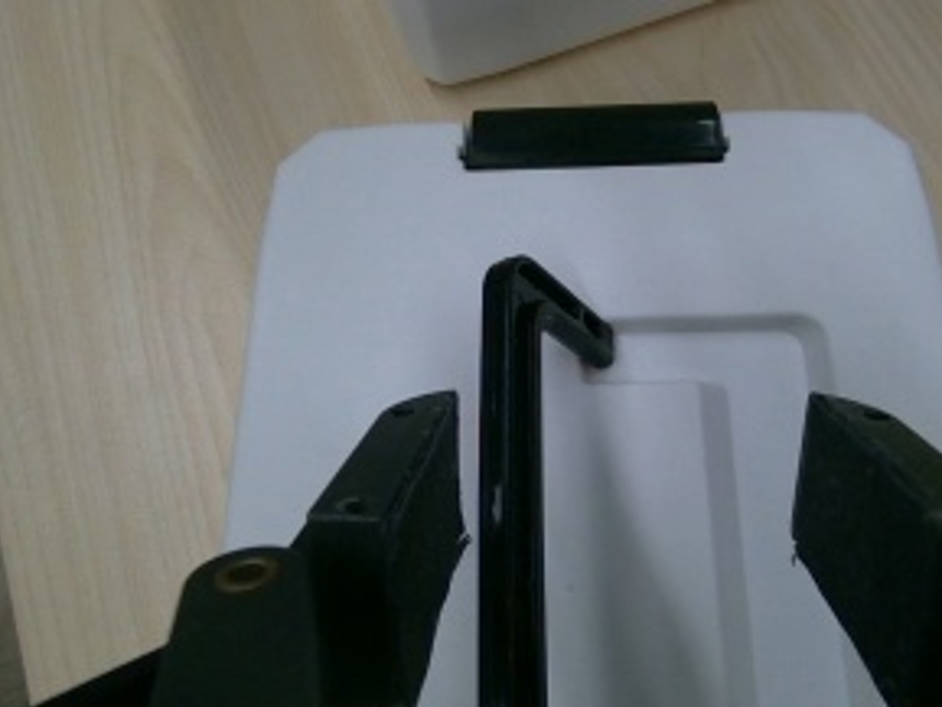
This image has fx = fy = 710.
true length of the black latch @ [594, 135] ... 7 cm.
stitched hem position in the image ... No stitched hem in view.
